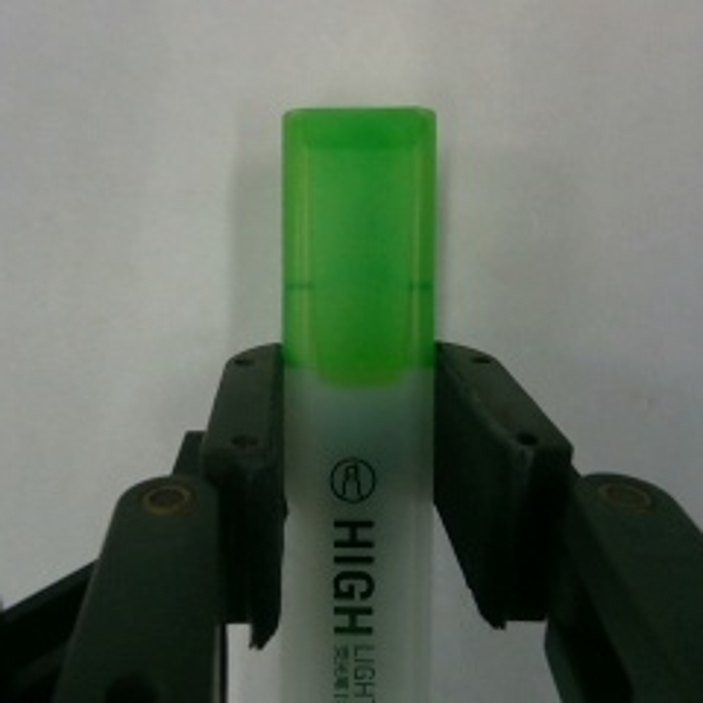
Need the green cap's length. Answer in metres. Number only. 0.037
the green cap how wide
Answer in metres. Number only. 0.020
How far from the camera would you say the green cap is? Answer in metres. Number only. 0.085
